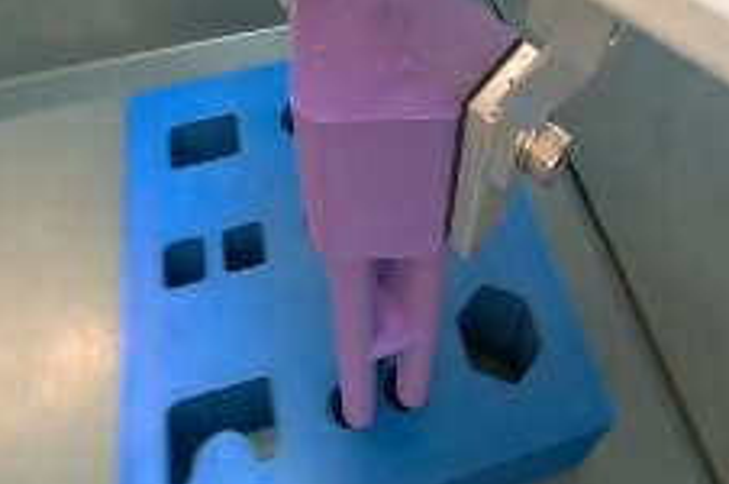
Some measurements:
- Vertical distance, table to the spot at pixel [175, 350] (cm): 5
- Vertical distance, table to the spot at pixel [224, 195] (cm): 5
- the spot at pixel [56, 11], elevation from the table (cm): 4
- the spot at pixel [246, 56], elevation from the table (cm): 0
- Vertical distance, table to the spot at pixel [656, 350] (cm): 0
